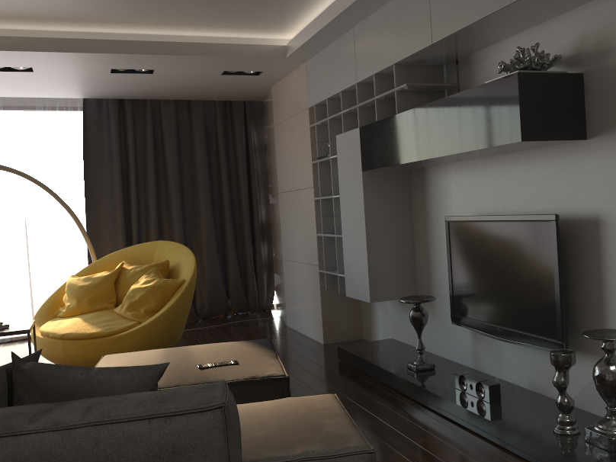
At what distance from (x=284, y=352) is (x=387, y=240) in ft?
4.92

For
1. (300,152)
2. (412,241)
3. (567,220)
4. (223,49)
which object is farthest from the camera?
(300,152)

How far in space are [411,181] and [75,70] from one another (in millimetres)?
3024

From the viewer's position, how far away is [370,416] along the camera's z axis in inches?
151

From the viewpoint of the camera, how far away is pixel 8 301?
24.0 feet

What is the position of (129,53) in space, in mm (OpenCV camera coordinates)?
(-1382, -1384, 5324)

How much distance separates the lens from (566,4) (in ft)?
10.1

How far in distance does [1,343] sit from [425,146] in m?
5.43

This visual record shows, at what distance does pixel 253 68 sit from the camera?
239 inches

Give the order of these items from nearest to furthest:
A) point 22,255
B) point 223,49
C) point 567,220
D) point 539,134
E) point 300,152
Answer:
point 539,134, point 567,220, point 223,49, point 300,152, point 22,255

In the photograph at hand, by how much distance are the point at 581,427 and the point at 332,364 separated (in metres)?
2.40

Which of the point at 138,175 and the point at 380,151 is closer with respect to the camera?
the point at 380,151

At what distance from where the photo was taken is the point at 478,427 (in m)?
3.38

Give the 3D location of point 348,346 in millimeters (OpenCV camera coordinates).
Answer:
(323, 909, 5280)

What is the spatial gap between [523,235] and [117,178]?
5036 millimetres

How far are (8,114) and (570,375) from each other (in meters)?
6.29

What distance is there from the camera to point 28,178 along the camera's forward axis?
6.16 metres

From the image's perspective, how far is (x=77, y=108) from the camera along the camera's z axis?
7.61 metres

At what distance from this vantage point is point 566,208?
3320mm

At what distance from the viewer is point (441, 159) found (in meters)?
4.01

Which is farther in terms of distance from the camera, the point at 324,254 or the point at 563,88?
the point at 324,254

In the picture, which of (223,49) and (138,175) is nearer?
(223,49)

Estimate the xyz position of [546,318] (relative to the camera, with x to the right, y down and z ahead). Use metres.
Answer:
(1.21, 0.44, 3.33)
